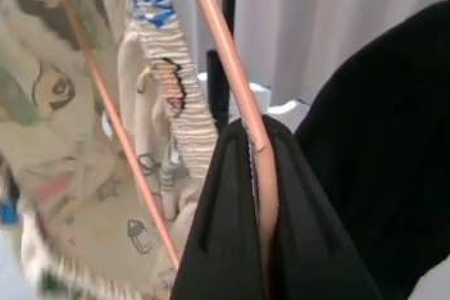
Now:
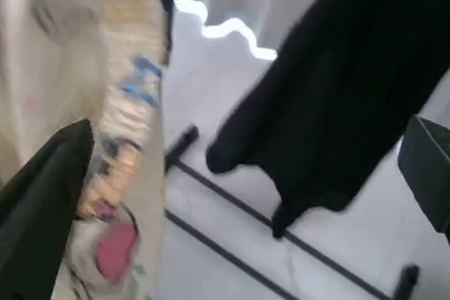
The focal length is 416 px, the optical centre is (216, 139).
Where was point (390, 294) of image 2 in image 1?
out of view
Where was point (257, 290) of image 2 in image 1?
out of view
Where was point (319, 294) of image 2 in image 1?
out of view
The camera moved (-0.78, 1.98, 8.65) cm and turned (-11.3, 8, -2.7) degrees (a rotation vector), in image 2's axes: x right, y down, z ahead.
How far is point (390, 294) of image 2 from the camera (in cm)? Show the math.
Match in image 1: out of view, so can't triangulate
Depth by eye ≈ 107.4 cm
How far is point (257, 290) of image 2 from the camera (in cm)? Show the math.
Match in image 1: out of view, so can't triangulate
Depth by eye ≈ 104.2 cm
